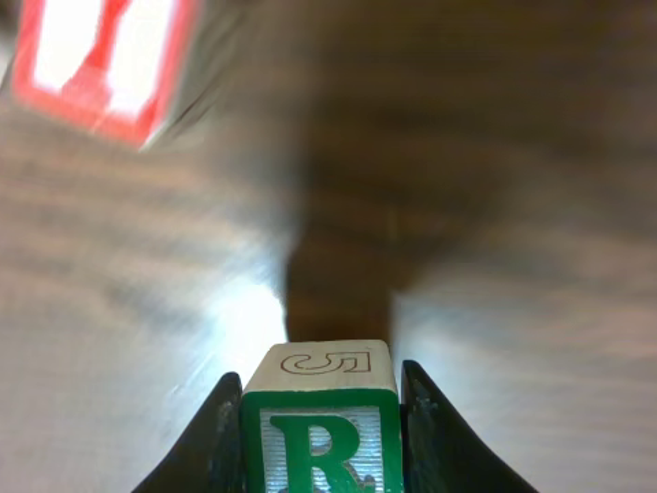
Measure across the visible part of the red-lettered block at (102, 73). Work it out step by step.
Physical size ~ 3.7 cm
Opposite edges: (15, 73), (216, 73)
Apparent size = 216 - 15 = 201 px
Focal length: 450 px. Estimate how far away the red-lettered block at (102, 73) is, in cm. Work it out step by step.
Depth = focal length * physical size / apparent size = 450 * 3.7 / 201 = 8.3 cm
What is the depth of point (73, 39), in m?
0.08
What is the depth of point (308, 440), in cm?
8.3
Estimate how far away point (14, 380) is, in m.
0.14
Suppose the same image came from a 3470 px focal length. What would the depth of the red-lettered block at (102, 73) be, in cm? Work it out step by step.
Depth = focal length * physical size / apparent size = 3470 * 3.7 / 201 = 63.9 cm
